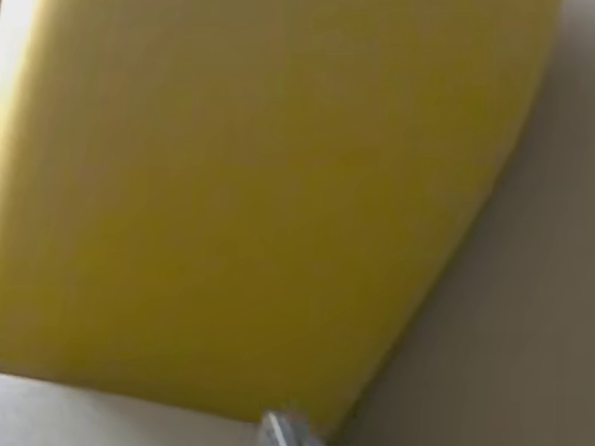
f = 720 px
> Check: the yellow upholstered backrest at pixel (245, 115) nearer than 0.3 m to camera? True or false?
False.
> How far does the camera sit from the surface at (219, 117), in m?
0.397
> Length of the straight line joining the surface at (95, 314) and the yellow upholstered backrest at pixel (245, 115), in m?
0.149
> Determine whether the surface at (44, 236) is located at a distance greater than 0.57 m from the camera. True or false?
False.
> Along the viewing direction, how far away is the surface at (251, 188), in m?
0.414
